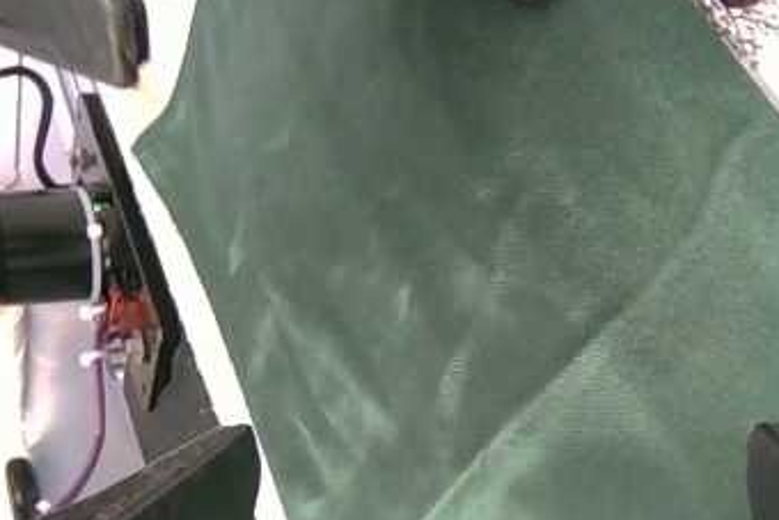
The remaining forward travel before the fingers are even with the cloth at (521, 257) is 61 millimetres.
